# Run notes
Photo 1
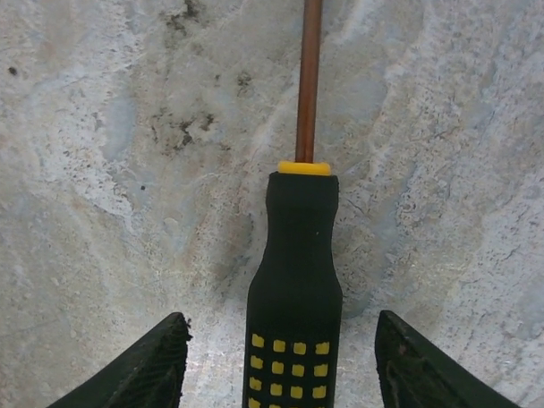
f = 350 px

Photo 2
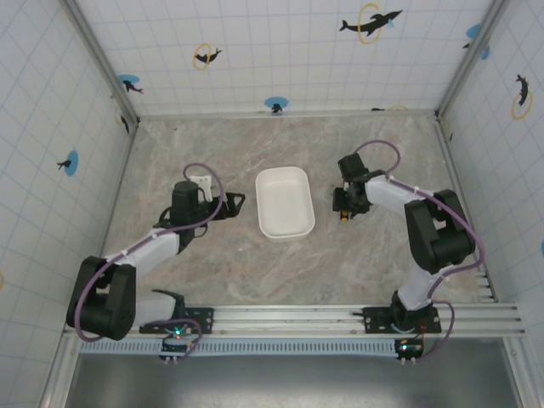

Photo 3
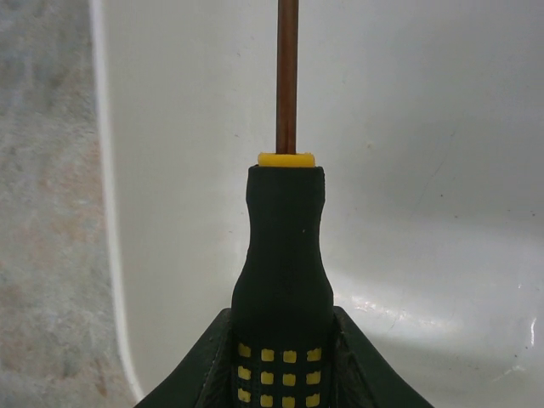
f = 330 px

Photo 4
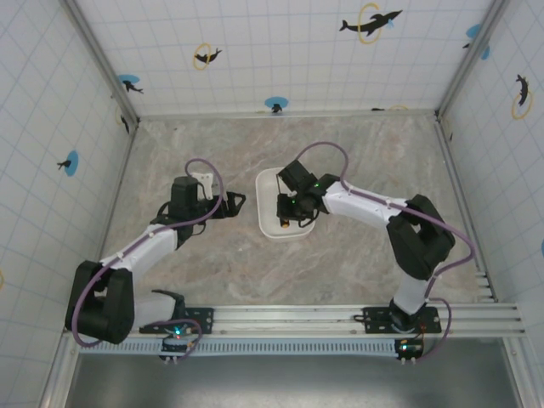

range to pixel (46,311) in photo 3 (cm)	25.8
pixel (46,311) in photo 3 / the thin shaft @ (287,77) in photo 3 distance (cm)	28.0
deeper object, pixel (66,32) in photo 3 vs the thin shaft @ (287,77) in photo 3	pixel (66,32) in photo 3
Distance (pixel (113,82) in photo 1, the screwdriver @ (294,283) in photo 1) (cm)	8.0
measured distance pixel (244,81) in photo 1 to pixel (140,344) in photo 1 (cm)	7.3
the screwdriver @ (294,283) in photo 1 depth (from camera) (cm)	8.6
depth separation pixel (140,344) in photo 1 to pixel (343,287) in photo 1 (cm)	3.2
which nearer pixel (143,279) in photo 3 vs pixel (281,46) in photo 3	pixel (281,46) in photo 3
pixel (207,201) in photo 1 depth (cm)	10.7
